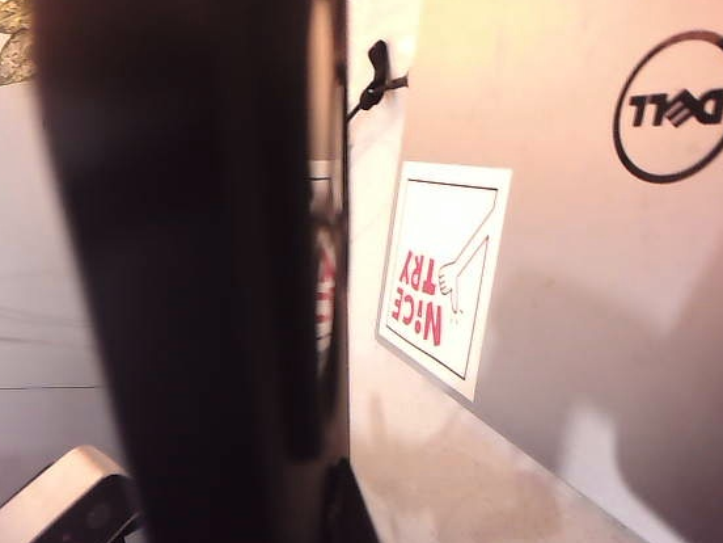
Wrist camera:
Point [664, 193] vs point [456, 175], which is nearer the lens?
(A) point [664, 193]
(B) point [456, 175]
(A) point [664, 193]
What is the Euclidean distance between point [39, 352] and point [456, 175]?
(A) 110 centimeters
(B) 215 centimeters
(A) 110 centimeters
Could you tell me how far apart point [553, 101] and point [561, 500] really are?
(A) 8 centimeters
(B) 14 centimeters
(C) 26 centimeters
(B) 14 centimeters
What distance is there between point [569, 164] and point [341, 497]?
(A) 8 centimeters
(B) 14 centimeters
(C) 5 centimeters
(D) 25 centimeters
(B) 14 centimeters
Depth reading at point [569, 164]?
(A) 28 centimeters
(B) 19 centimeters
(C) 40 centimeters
(B) 19 centimeters
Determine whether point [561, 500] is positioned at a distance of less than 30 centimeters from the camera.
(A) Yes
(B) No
(A) Yes
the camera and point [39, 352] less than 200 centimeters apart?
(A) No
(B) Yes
(B) Yes
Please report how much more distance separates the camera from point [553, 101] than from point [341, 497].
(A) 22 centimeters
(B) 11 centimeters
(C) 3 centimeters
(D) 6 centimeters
(B) 11 centimeters
